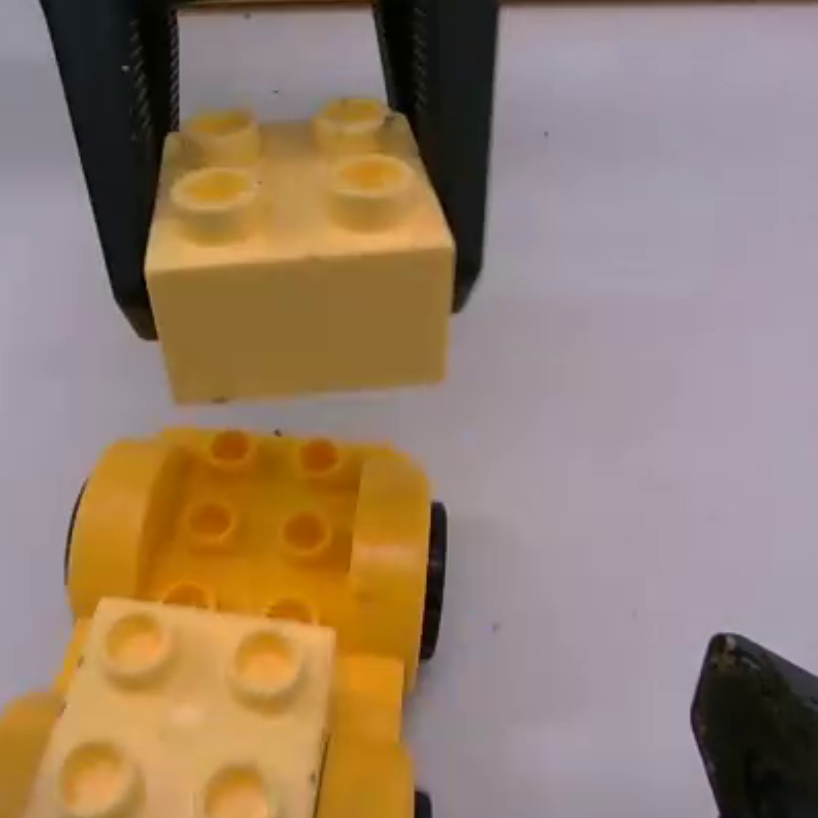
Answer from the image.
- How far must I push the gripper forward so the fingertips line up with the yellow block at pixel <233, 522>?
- 3.6 centimetres.
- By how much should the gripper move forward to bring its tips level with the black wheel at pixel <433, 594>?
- 3.1 centimetres.
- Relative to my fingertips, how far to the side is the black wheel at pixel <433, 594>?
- Right: 2.1 centimetres.
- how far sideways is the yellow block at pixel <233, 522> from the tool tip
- Left: 1.1 centimetres.
